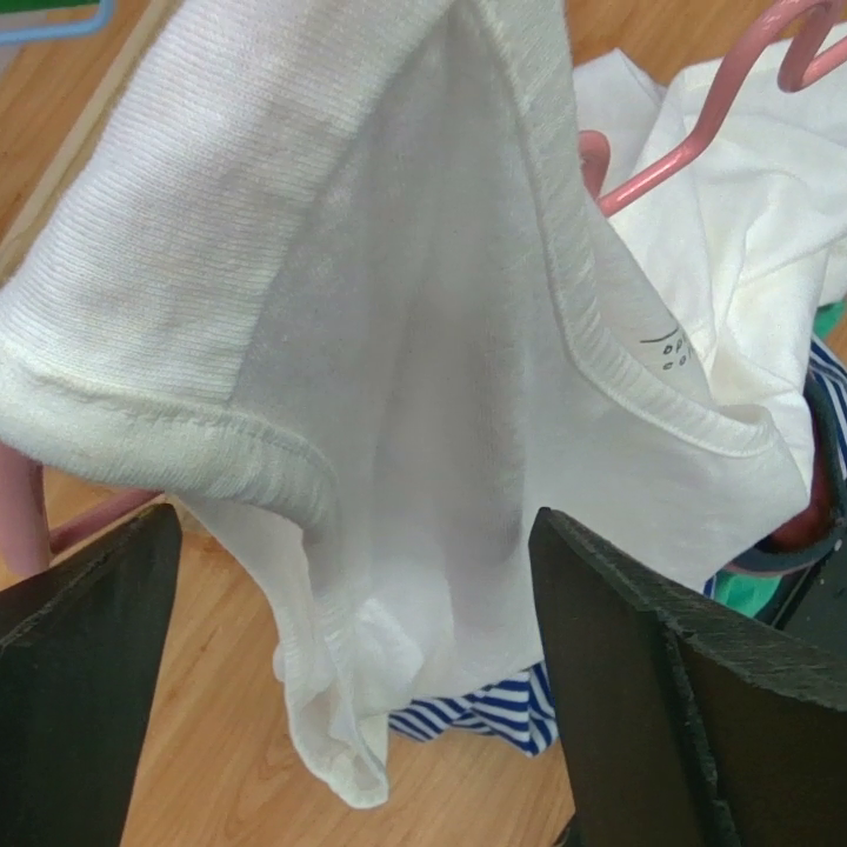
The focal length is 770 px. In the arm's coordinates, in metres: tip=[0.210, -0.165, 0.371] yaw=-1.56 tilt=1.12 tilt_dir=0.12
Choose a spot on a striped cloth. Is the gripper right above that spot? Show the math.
Striped cloth: pixel (507, 709)
Going straight down, the gripper lands at: (483, 589)
Gap right in the picture ~ 0.017 m
Gap up in the picture ~ -0.061 m
Picture right, in the arm's axes = (cos(yaw), sin(yaw)) = (cos(-1.56), sin(-1.56)) = (0.011, -1.000)
Picture up, in the arm's axes = (-sin(yaw), cos(yaw)) = (1.000, 0.011)
Move = gap right * picture right + gap up * picture up = 0.017 * (0.011, -1.000) + (-0.061) * (1.000, 0.011) = (-0.061, -0.018) m
Goal = tip + move = (0.210, -0.165) + (-0.061, -0.018) = (0.149, -0.183) m
Length of the move = sqrt((-0.061)**2 + (-0.018)**2) = 0.064 m
Lined up (within 0.02 m)? 0.064 >= 0.02, so no
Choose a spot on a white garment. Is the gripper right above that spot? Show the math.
White garment: pixel (758, 233)
Going straight down, the gripper lands at: (483, 589)
Gap right in the picture ~ 0.125 m
Gap up in the picture ~ 0.132 m
Picture right, in the arm's axes = (cos(yaw), sin(yaw)) = (cos(-1.56), sin(-1.56)) = (0.011, -1.000)
Picture up, in the arm's axes = (-sin(yaw), cos(yaw)) = (1.000, 0.011)
Move = gap right * picture right + gap up * picture up = 0.125 * (0.011, -1.000) + 0.132 * (1.000, 0.011) = (0.133, -0.124) m
Goal = tip + move = (0.210, -0.165) + (0.133, -0.124) = (0.343, -0.289) m
Length of the move = sqrt(0.133**2 + (-0.124)**2) = 0.182 m
Lined up (within 0.02 m)? 0.182 >= 0.02, so no
